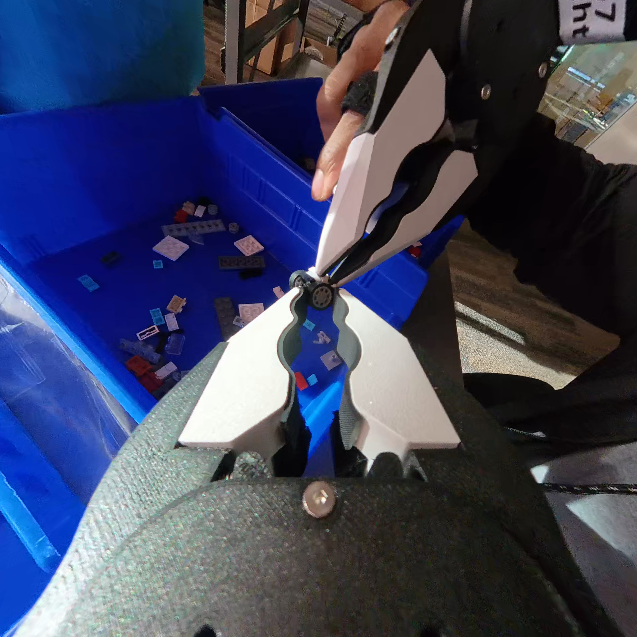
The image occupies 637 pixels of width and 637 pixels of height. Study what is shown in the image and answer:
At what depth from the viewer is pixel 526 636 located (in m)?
0.04

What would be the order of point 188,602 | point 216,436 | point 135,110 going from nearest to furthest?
1. point 188,602
2. point 216,436
3. point 135,110

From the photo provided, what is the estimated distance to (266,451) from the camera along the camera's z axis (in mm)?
71

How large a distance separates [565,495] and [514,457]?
248 mm

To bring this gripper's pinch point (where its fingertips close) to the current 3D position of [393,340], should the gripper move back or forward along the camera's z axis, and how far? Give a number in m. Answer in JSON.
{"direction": "back", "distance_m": 0.057}

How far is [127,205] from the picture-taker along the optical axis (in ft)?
0.87

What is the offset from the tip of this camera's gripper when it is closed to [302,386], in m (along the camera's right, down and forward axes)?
(-0.015, 0.077, 0.088)

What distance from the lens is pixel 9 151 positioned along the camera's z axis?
182mm

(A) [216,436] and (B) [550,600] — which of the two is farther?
(A) [216,436]

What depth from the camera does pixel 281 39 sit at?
226.1cm

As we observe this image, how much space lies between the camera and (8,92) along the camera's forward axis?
18.7 cm

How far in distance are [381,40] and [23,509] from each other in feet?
0.82

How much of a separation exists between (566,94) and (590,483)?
5.79 metres

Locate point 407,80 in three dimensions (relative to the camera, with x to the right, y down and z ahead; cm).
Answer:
(3.7, -9.8, 11.0)

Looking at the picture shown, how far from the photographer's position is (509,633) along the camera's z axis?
0.04 m

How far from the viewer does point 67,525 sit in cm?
10.9

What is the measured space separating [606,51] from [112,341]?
6.27 meters

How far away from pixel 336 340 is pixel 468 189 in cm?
17.5

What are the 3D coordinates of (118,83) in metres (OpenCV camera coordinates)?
(-0.162, -0.190, 0.217)

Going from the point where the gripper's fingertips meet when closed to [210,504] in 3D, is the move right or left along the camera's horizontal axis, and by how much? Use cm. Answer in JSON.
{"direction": "left", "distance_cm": 2.0}

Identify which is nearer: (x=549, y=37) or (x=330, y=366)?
(x=549, y=37)

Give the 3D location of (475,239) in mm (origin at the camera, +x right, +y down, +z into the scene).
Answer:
(1282, -644, 2185)

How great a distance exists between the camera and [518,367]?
1.56m

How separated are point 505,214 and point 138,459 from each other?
329 millimetres

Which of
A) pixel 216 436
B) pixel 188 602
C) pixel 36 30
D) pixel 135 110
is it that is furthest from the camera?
pixel 135 110

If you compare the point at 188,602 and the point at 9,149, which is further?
the point at 9,149

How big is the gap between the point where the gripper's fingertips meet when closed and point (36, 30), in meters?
0.24
